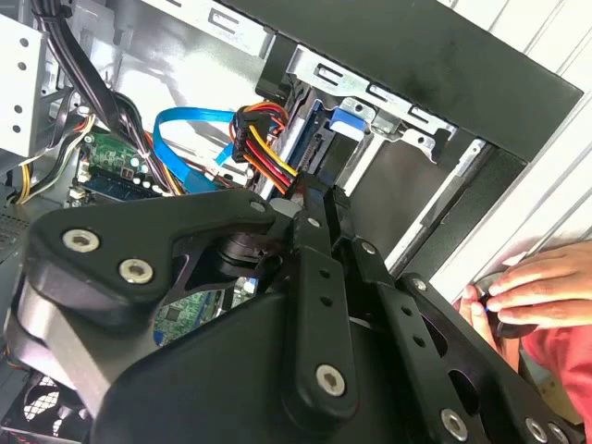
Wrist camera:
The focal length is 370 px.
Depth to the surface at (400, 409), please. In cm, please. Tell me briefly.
The depth is 7.5 cm.
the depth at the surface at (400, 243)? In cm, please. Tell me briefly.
Maybe 20.4 cm.
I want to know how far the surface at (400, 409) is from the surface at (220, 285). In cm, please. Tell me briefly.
roughly 6.5 cm
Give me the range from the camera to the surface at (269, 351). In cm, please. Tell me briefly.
Roughly 7.5 cm.
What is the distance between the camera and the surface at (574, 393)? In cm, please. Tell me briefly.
The camera is 56.5 cm from the surface at (574, 393).
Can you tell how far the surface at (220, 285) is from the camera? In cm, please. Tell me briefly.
Looks like 11.8 cm.
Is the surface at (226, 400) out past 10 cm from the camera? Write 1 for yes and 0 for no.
0
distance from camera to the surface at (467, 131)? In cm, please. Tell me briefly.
The camera is 17.0 cm from the surface at (467, 131).
